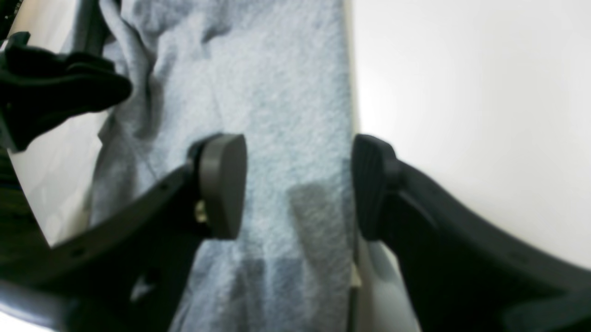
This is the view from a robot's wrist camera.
<question>Estimate the distance between the camera and the spot at x=298, y=66.
[A] 28.3 centimeters
[B] 15.8 centimeters</question>
<answer>B</answer>
<question>Can you tell how far the spot at x=346, y=66 is from the camera?
[A] 14.3 centimeters
[B] 24.5 centimeters</question>
<answer>A</answer>
<question>Hey, which is nearer the camera, the spot at x=577, y=48 or the spot at x=254, y=89?
[A] the spot at x=577, y=48
[B] the spot at x=254, y=89</question>
<answer>A</answer>
<question>Tell me the distance between the camera and the spot at x=252, y=310.
[A] 25.4 centimeters
[B] 8.6 centimeters
[C] 14.8 centimeters</question>
<answer>C</answer>
